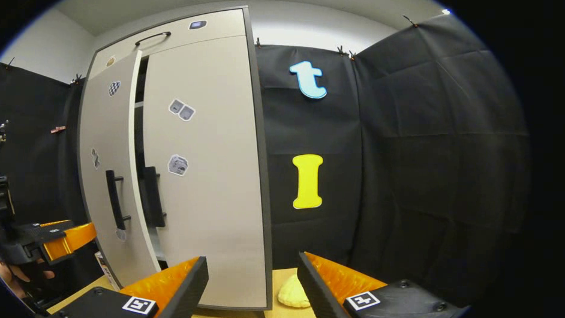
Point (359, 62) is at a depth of 110 cm.
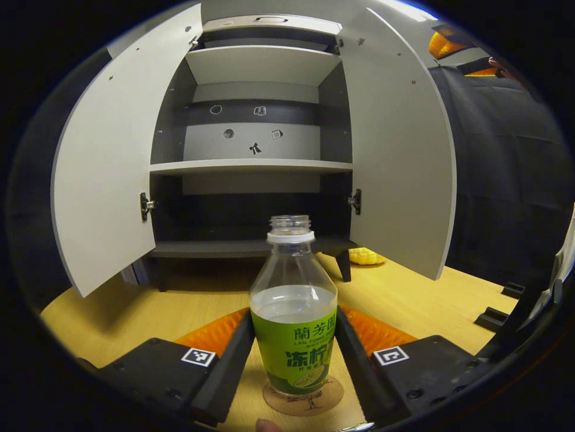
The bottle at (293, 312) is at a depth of 10 cm.
